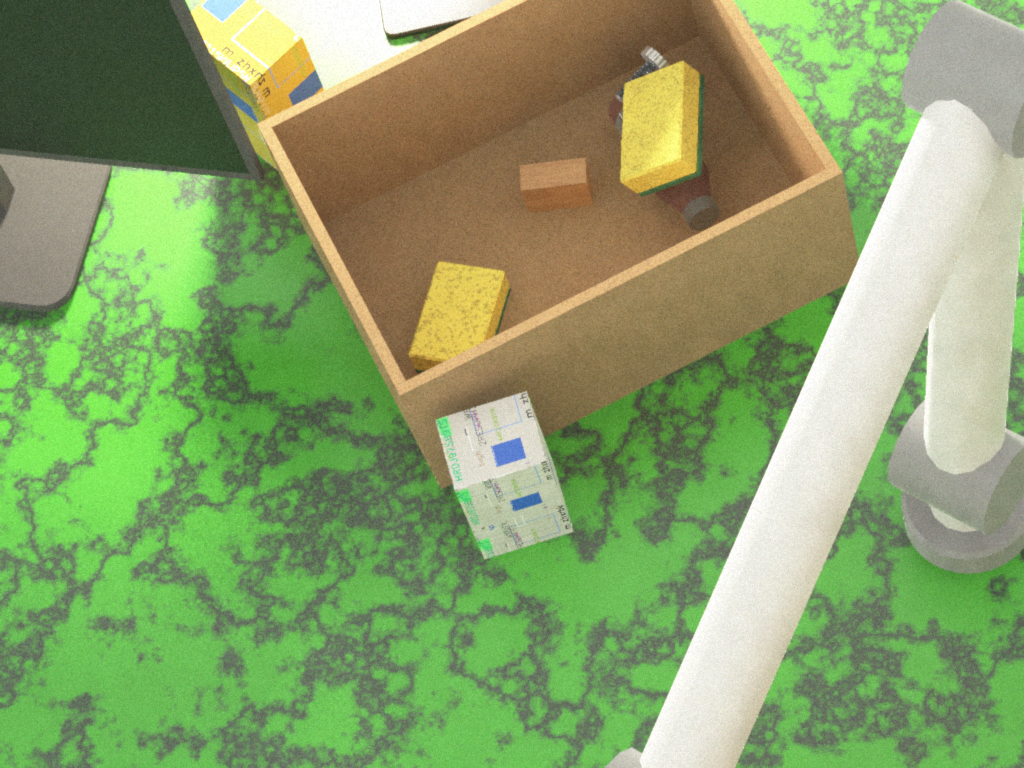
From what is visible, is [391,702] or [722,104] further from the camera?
[722,104]

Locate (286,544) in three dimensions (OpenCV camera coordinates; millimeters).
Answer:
(-190, 135, 2969)

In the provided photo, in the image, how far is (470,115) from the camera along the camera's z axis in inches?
121.13

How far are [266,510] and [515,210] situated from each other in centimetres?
34.7

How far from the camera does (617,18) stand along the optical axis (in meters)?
3.057

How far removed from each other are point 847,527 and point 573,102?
490 millimetres

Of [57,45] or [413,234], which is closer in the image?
[57,45]

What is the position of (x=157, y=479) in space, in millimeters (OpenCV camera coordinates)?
(-304, 82, 3021)

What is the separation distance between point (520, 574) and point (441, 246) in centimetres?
32.8

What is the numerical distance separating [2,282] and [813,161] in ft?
2.452

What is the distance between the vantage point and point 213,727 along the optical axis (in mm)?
2901

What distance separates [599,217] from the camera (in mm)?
3062

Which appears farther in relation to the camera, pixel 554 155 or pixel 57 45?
pixel 554 155

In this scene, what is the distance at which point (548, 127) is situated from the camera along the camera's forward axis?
122.65 inches

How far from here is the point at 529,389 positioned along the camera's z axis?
290.1 cm

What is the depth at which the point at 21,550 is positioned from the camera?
301.3 cm

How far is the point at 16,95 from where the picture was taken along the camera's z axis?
115.93 inches
